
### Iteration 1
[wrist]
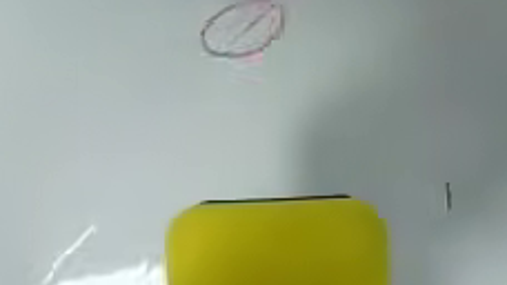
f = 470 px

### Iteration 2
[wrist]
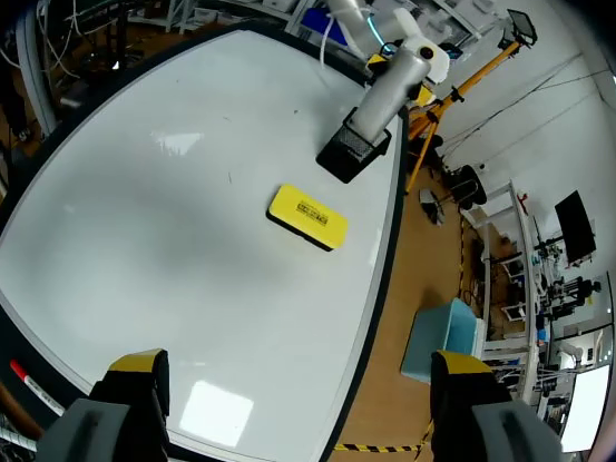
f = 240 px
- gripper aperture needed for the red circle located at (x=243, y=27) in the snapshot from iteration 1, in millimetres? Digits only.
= 34
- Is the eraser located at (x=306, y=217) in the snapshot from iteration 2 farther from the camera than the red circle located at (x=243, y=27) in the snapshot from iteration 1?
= Yes.
